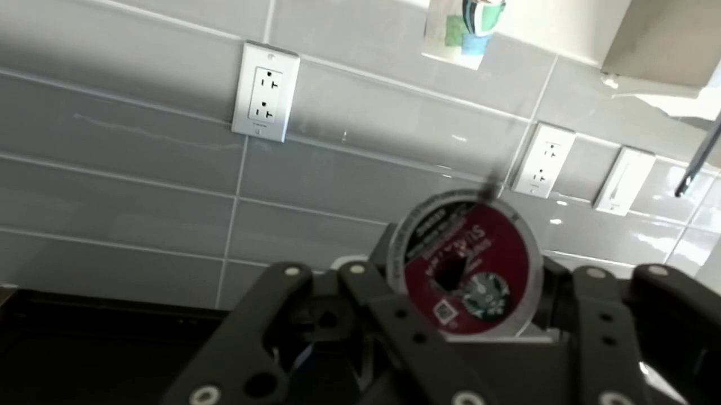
What distance is the coffee pod seen at (x=465, y=260) from the camera at?
0.142 metres
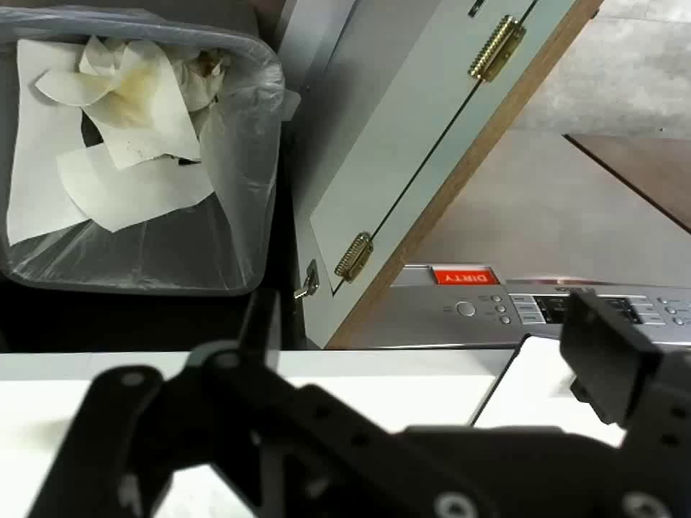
What distance is the grey lined bin seen at (x=137, y=288) from the camera at?
0.783 metres
